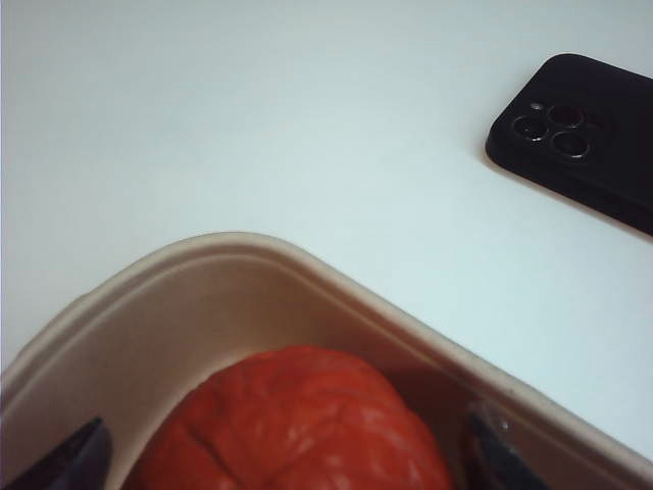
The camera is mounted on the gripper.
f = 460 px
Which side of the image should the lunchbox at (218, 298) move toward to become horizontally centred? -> right
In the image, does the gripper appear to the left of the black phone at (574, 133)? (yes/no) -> yes
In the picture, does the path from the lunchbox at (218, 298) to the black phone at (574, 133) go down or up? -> up
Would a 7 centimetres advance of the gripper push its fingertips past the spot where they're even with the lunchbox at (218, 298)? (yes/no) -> yes
